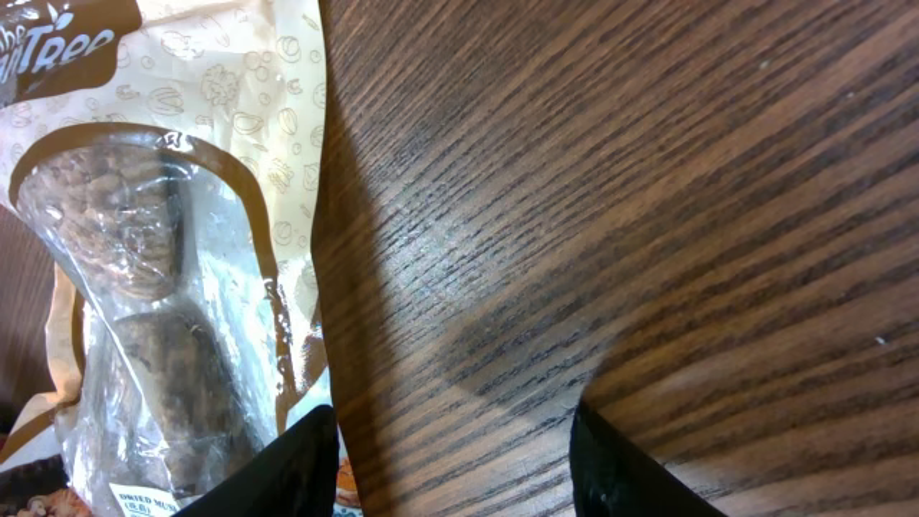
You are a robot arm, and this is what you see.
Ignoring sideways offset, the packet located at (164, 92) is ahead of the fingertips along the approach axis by 3 cm.
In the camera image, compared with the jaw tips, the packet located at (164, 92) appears higher.
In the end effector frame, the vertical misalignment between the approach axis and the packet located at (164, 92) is 6 cm up.
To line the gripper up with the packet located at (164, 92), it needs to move 6 cm to the left.
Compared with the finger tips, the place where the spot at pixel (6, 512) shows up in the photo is lower.
